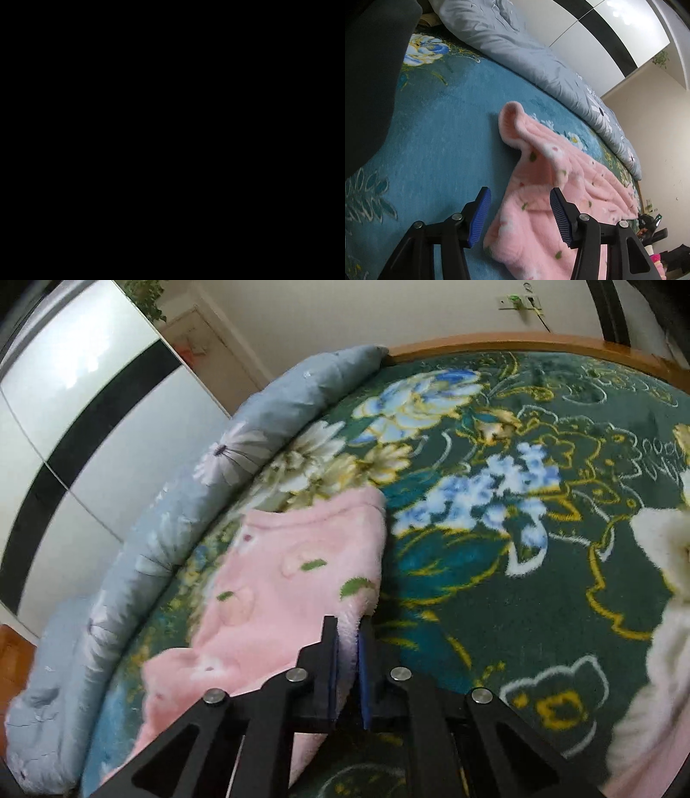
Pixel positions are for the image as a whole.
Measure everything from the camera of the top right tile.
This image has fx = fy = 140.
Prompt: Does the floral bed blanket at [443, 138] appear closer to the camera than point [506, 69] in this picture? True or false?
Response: True.

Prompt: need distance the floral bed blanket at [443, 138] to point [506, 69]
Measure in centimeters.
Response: Roughly 31.4 cm.

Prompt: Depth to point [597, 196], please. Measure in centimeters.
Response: Somewhere near 27.4 cm.

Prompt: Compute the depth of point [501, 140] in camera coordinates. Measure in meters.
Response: That's 0.231 m.

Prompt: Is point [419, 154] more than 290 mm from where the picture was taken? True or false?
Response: False.

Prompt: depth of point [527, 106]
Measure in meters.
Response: It's 0.341 m away.

